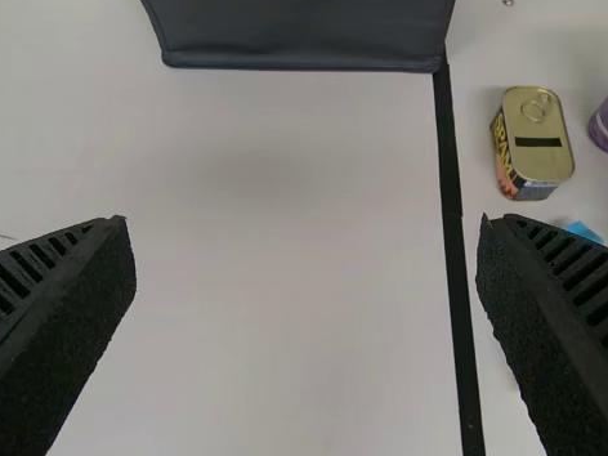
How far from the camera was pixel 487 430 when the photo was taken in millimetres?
398

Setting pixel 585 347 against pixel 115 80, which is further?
pixel 115 80

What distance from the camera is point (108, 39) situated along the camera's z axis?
565 millimetres

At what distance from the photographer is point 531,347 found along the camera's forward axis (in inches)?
3.32

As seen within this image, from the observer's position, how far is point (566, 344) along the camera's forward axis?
73 millimetres

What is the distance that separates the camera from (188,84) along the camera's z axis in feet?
1.758

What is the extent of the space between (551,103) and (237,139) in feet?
1.001

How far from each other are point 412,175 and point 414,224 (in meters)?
0.051

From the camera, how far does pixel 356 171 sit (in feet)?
1.600

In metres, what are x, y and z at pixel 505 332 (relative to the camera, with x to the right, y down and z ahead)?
(0.039, 0.020, 0.097)

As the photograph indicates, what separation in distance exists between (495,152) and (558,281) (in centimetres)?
42.4

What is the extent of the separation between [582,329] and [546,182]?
1.289ft

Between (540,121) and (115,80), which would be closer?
(540,121)

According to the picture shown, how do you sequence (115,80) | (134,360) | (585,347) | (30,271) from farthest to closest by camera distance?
(115,80), (134,360), (30,271), (585,347)

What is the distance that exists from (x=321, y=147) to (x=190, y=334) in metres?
0.212

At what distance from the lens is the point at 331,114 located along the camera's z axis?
514 millimetres

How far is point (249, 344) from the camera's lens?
43.4cm

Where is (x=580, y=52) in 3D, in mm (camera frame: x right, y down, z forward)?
(309, -196, 531)

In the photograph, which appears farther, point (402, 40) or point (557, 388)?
point (402, 40)

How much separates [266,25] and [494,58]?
0.822 ft

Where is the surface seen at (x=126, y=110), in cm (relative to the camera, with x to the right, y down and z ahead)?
(-18.2, -12.2, 52.8)

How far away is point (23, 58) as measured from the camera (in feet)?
1.836

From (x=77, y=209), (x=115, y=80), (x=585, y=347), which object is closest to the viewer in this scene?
(x=585, y=347)
